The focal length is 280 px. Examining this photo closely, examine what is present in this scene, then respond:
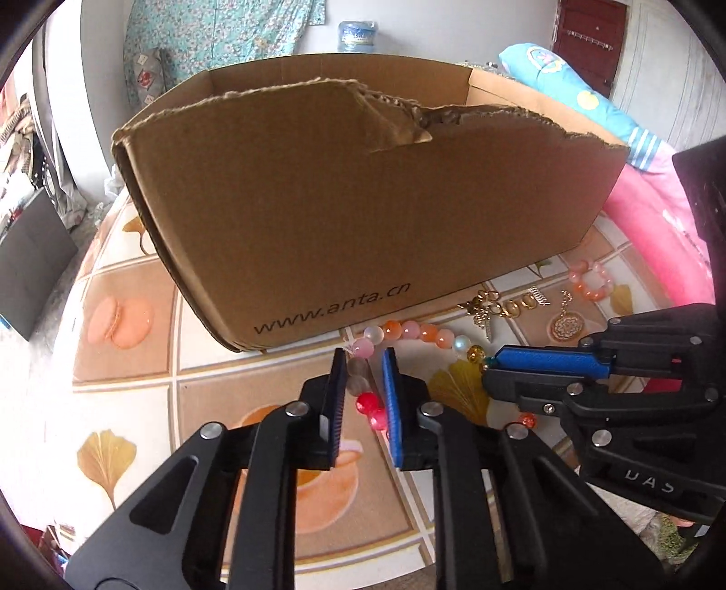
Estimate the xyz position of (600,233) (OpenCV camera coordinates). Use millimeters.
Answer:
(264, -63, 224)

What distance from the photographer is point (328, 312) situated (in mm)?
128

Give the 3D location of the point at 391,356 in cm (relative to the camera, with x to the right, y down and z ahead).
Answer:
(1.1, 2.8, 11.3)

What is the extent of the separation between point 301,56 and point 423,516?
0.353 meters

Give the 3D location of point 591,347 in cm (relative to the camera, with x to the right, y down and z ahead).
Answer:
(10.8, 2.8, 9.8)

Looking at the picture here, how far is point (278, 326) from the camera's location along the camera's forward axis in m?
0.121

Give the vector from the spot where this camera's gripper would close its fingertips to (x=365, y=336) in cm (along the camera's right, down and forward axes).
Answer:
(0.0, -1.1, 0.9)

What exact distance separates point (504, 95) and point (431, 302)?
0.259 meters

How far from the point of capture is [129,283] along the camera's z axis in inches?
5.87

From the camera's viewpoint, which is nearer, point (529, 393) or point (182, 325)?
point (529, 393)

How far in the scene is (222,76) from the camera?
180 millimetres

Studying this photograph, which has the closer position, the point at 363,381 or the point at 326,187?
the point at 326,187

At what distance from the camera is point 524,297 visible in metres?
0.169

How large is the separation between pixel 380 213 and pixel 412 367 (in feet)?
0.262

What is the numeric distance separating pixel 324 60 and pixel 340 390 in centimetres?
28.8

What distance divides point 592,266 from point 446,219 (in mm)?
197

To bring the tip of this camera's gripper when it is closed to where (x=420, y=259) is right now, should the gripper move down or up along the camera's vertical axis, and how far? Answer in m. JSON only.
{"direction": "up", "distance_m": 0.048}

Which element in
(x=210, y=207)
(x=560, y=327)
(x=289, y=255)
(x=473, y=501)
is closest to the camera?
(x=473, y=501)

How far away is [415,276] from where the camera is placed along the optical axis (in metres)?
0.132

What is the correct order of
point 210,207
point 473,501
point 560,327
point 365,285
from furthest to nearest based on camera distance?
1. point 560,327
2. point 365,285
3. point 210,207
4. point 473,501

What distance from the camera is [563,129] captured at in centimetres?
8.5

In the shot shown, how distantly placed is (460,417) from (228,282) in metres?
0.088

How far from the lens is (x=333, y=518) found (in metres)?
0.085

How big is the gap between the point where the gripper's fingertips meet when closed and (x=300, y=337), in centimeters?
3.4

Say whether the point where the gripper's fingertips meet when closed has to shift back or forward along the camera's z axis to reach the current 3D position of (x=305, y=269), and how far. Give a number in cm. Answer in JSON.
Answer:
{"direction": "back", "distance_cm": 3.1}

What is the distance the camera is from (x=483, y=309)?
16.0 cm

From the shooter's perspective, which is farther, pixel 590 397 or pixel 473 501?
pixel 590 397
